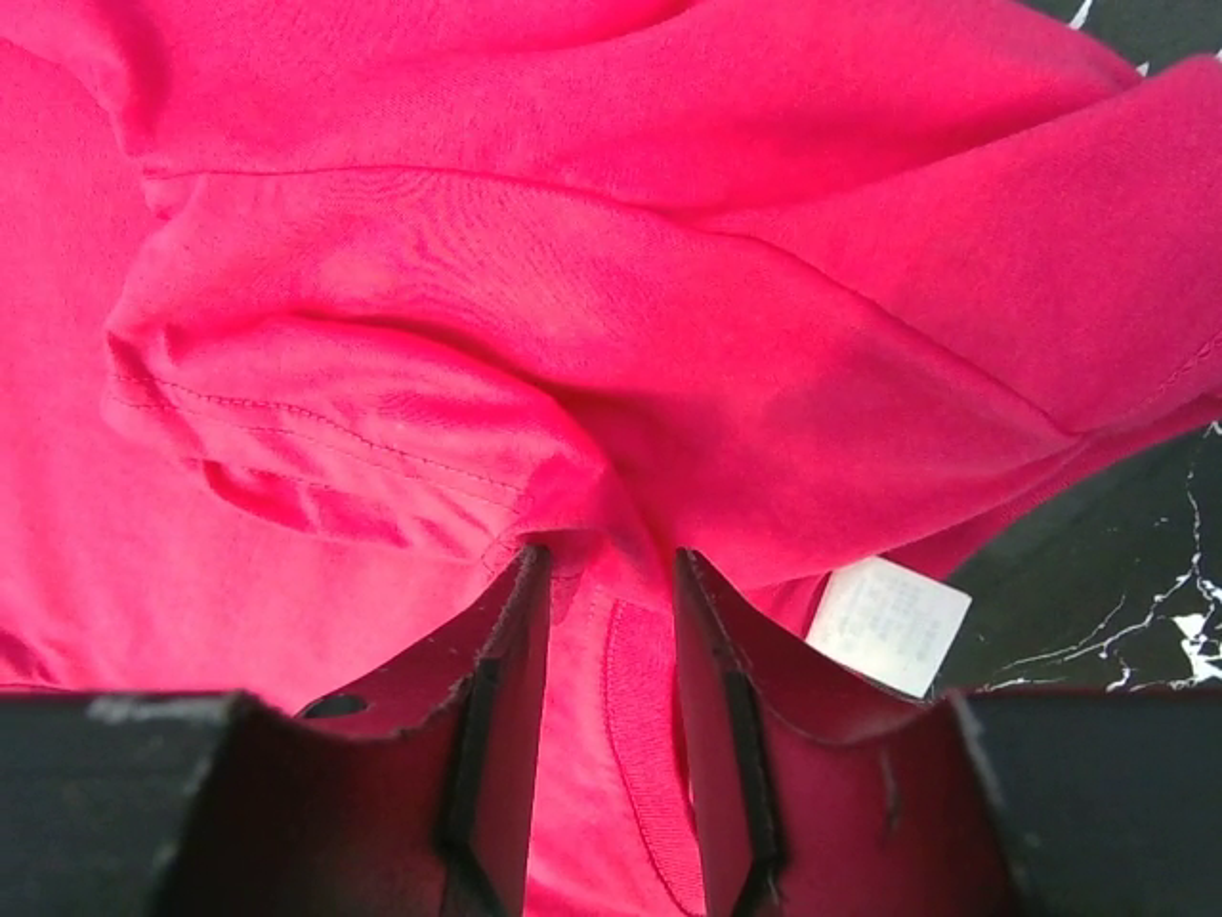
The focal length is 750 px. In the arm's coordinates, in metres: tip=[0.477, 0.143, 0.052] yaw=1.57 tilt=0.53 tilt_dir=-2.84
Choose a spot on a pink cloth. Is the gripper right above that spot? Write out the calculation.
Pink cloth: pixel (791, 287)
Where the gripper would land: (622, 532)
Gap right in the image ~ 0.033 m
Gap up in the image ~ 0.052 m
Image right, in the arm's axes = (cos(yaw), sin(yaw)) = (cos(1.57), sin(1.57)) = (0.001, 1.000)
Image up, in the arm's axes = (-sin(yaw), cos(yaw)) = (-1.000, 0.001)
Move = gap right * image right + gap up * image up = 0.033 * (0.001, 1.000) + 0.052 * (-1.000, 0.001) = (-0.052, 0.033) m
Goal = tip + move = (0.477, 0.143) + (-0.052, 0.033) = (0.425, 0.176) m
Length of the move = sqrt((-0.052)**2 + 0.033**2) = 0.062 m
Lined up (within 0.02 m)? 0.062 >= 0.02, so no
